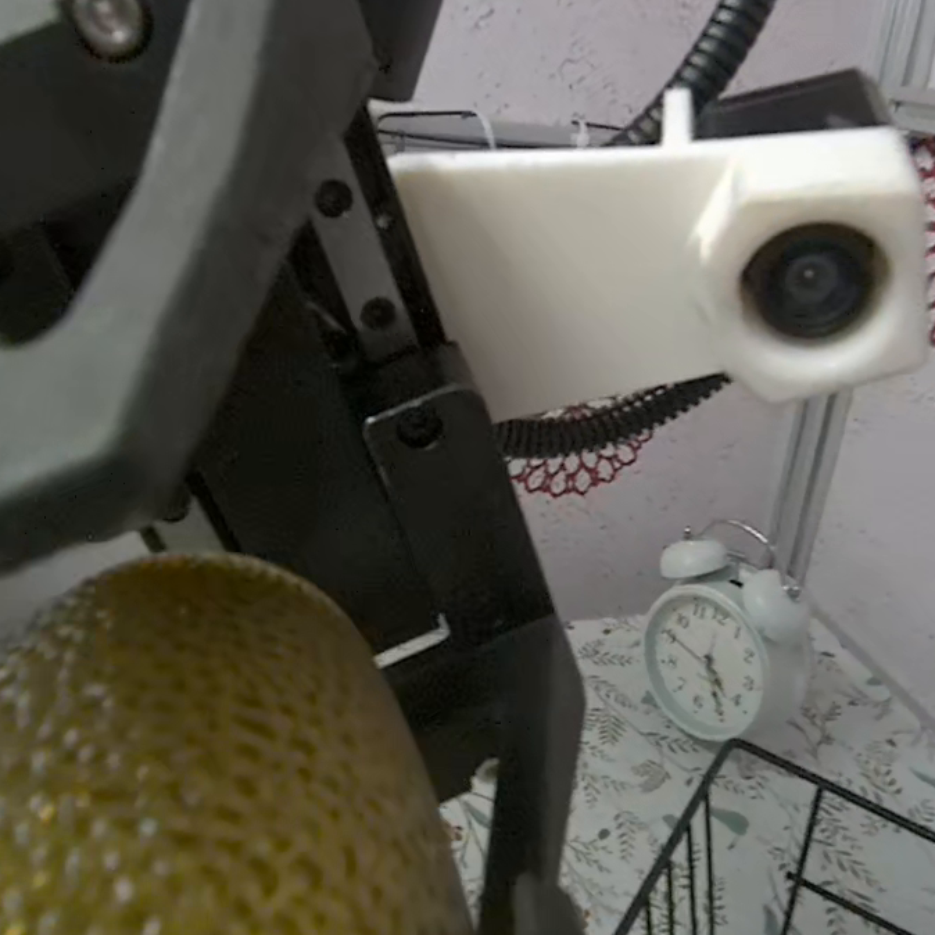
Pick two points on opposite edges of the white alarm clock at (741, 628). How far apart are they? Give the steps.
Physical span ≈ 11.9 cm
Edges: (643, 638), (808, 622)
Span in pixels = √((808 - 643)² + (638 - 622)²) = 166 px
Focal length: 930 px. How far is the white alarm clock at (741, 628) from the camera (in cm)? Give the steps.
Depth = focal length × physical span / span in pixels = 930 × 11.9 / 166 = 66.7 cm
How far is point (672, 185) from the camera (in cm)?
14.2
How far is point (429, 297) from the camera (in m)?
0.153
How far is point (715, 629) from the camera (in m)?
0.647
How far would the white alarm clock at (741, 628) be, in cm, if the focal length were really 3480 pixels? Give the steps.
Depth = focal length × physical span / span in pixels = 3480 × 11.9 / 166 = 249.5 cm
